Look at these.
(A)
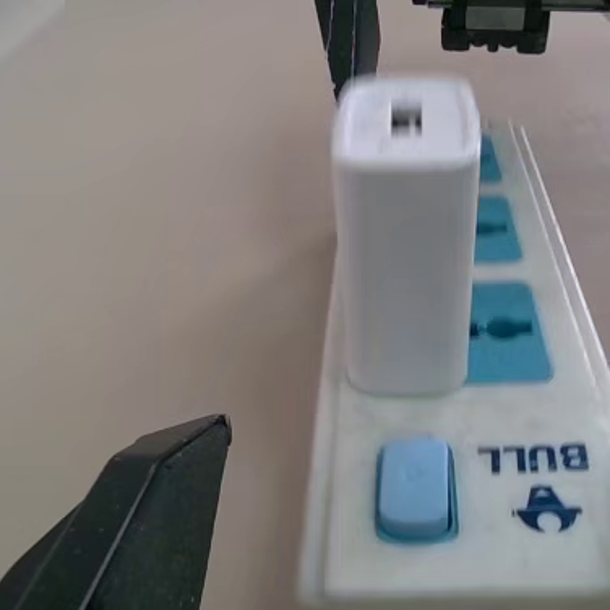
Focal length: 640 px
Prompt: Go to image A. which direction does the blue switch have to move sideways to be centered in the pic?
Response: left

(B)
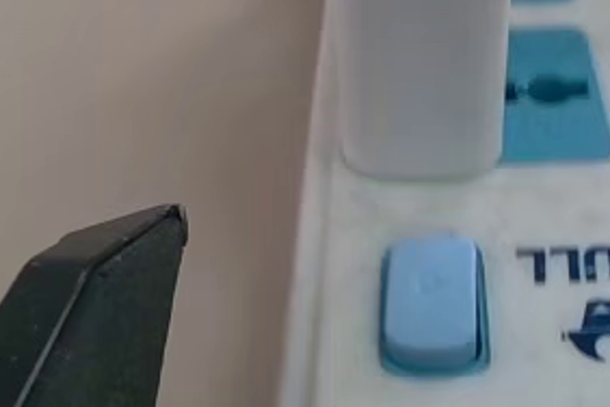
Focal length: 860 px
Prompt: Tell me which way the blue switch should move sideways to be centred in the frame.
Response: left

